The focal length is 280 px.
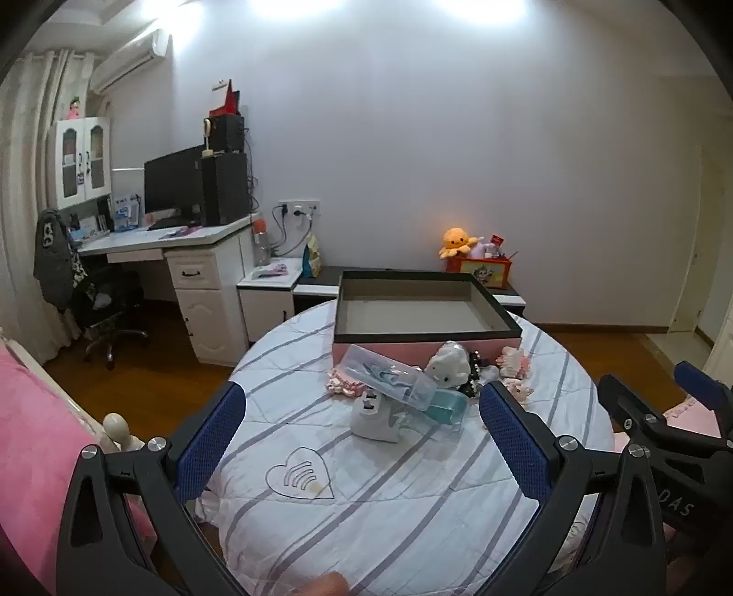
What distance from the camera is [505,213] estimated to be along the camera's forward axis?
1.43 m

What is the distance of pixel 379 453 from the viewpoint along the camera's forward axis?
0.864ft

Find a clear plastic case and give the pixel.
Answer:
[390,378]

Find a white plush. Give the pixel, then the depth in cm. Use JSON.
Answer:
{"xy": [449, 367], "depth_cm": 31.8}

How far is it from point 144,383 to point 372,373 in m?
1.60

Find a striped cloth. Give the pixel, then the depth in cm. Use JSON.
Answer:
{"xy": [367, 504], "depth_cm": 20.8}

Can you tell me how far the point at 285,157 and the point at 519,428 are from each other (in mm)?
1644

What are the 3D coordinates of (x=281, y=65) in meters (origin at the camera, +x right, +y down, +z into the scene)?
(-0.442, -1.340, 1.137)

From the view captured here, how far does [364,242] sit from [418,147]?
621mm

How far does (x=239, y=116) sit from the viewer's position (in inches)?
46.32

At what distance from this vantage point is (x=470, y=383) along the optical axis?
31.3 centimetres

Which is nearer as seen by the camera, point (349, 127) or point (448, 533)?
point (448, 533)

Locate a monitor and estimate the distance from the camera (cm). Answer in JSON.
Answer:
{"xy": [174, 188], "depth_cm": 134.7}

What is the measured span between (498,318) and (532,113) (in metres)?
1.51

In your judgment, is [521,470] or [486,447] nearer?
[521,470]

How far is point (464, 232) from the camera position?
54.31 inches

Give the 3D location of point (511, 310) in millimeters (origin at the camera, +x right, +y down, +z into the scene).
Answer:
(774, 45, 1291)

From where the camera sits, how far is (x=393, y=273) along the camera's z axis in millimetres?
579

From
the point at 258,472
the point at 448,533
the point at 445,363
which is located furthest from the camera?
the point at 445,363

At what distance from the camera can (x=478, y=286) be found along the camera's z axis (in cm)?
53.7

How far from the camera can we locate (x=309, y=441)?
0.27m

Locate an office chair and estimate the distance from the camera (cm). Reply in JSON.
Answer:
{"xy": [131, 290], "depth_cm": 141.4}
